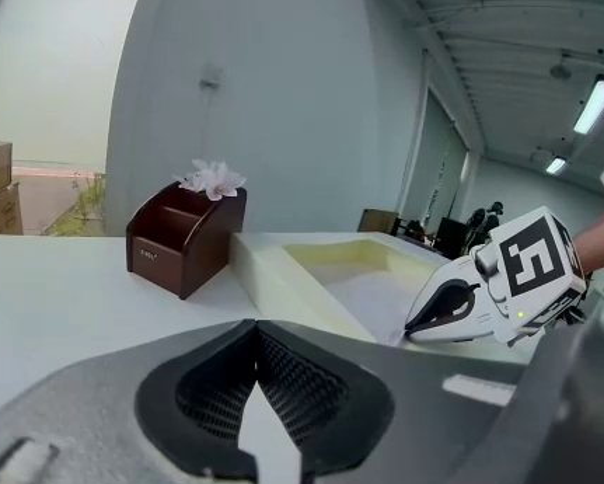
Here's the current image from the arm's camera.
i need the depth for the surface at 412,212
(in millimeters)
It's 2882 mm away.
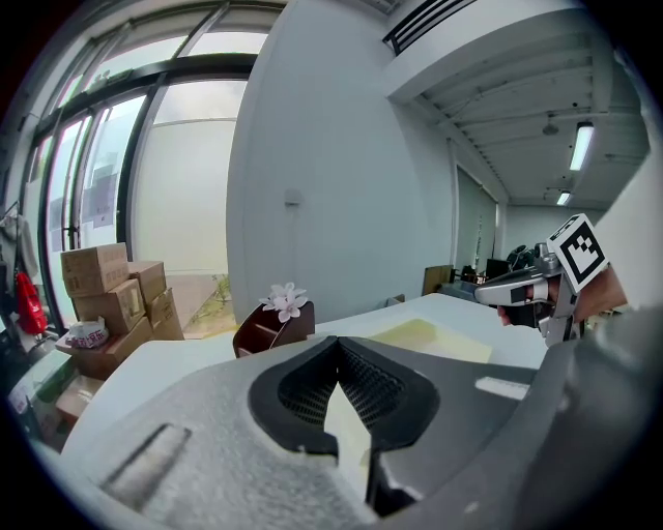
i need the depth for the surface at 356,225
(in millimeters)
It's 1063 mm away.
